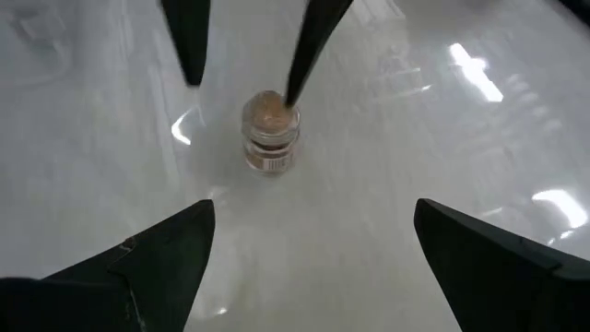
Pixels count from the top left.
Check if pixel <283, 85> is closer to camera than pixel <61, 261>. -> No
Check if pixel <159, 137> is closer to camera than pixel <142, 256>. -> No
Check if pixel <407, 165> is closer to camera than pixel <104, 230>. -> No
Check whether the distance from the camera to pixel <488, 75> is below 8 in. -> No
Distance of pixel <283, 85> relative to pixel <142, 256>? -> My estimate is 9.2 in.
